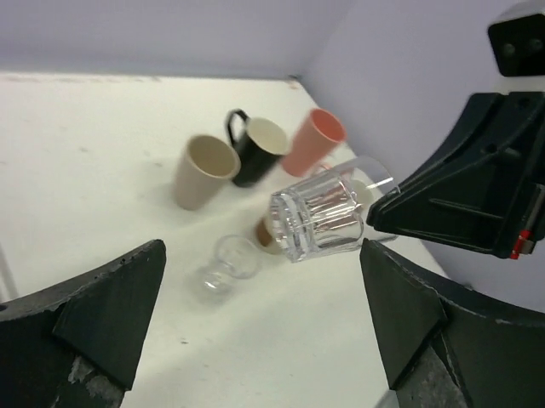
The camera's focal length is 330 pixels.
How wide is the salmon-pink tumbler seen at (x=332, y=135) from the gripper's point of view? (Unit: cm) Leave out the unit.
7.1

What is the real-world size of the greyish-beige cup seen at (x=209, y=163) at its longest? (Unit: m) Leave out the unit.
0.104

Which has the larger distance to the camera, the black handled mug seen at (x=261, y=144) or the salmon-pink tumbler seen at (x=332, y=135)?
salmon-pink tumbler

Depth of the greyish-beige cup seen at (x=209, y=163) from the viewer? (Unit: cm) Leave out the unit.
50.6

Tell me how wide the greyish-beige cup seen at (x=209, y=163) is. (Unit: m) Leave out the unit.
0.067

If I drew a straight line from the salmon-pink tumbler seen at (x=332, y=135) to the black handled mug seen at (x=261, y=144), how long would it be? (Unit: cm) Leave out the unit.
19.2

